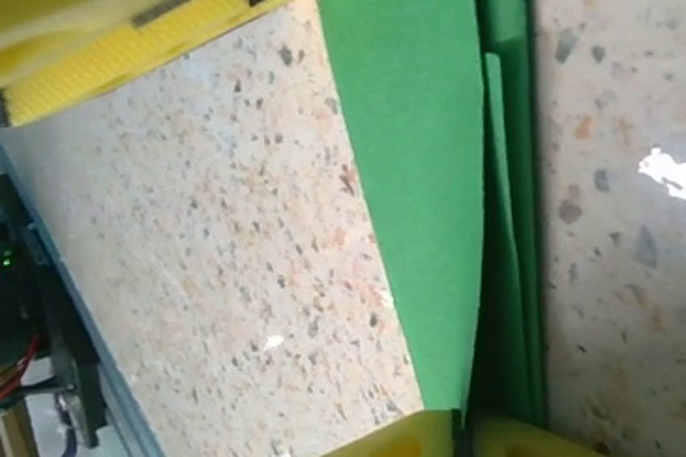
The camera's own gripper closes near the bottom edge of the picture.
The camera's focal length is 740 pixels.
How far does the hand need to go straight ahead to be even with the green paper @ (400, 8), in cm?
1.9 centimeters.
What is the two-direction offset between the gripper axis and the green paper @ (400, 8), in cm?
Left by 0.8 centimeters, up by 5.2 centimeters.
